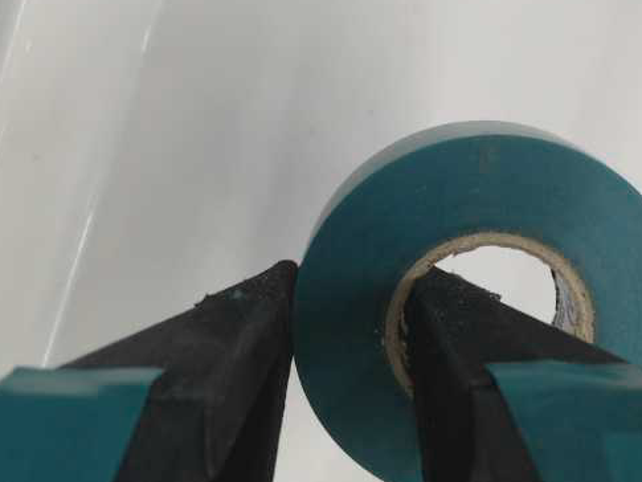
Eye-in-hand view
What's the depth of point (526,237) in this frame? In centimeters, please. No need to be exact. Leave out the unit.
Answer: 12
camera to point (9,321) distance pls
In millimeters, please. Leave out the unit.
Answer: 224
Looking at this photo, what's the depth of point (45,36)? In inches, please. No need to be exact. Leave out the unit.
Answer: 8
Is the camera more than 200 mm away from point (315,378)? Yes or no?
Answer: No.
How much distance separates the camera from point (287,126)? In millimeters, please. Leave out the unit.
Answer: 232
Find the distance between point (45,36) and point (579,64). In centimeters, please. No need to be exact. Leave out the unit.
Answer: 14
